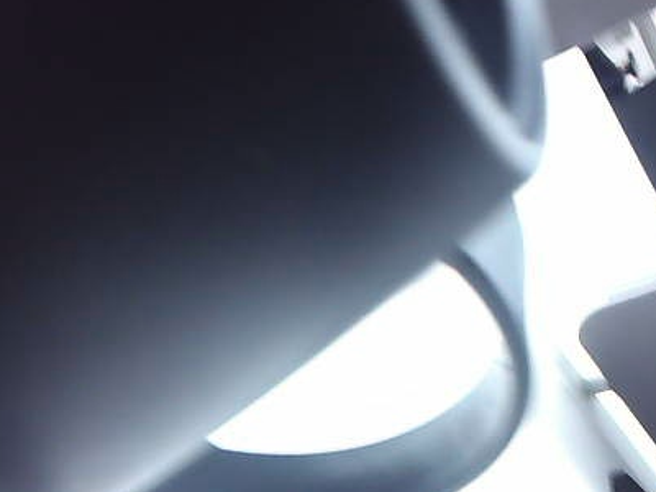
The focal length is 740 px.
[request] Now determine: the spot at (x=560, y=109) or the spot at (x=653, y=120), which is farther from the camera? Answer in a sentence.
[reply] Comparing the spot at (x=560, y=109) with the spot at (x=653, y=120), the object at greater depth is the spot at (x=653, y=120).
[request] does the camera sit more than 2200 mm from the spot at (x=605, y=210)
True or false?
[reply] False.
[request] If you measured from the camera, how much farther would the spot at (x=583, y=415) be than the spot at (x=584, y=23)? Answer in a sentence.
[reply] The distance from the camera to the spot at (x=583, y=415) exceeds that to the spot at (x=584, y=23) by 196 mm.
